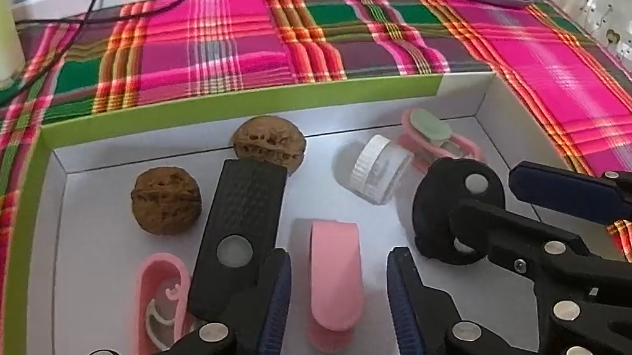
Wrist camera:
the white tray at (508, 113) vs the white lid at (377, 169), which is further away the white tray
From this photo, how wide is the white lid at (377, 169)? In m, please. about 0.022 meters
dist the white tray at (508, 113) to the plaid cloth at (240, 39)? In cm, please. about 18.0 centimeters
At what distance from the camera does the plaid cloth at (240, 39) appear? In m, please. about 0.247 meters
